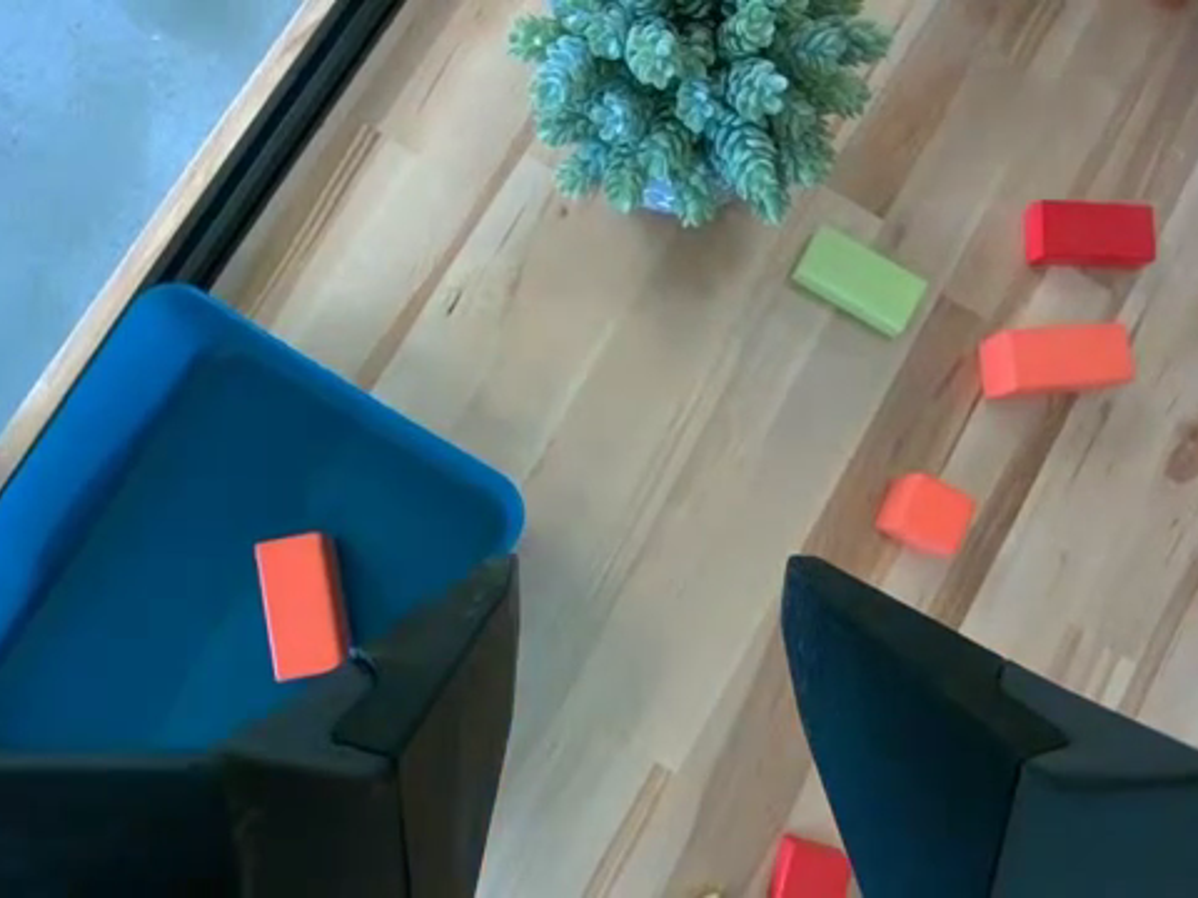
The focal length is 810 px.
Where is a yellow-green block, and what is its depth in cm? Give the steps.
Pixel: (849, 275)
Opposite edges: (807, 251), (915, 314)
Span in the image = sqrt((915 - 807)^2 + (314 - 251)^2) = 125 px
Physical span ≈ 6.3 cm
Distance from the camera = focal length * physical span / span in the image = 810 * 6.3 / 125 = 40.8 cm
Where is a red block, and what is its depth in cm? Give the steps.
Pixel: (1094, 235)
Opposite edges: (1024, 233), (1154, 233)
Span in the image = 1154 - 1024 = 130 px
Physical span ≈ 6.6 cm
Distance from the camera = focal length * physical span / span in the image = 810 * 6.6 / 130 = 41.1 cm
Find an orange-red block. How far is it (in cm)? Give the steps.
Pixel: (300, 584)
Opposite edges: (266, 611), (343, 599)
Span in the image = sqrt((343 - 266)^2 + (611 - 599)^2) = 78 px
Physical span ≈ 3.3 cm
Distance from the camera = focal length * physical span / span in the image = 810 * 3.3 / 78 = 34.3 cm
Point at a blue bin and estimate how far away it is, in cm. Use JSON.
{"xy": [83, 647], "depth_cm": 37.6}
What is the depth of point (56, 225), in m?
1.251
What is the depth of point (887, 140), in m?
0.430
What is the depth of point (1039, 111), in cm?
43.7
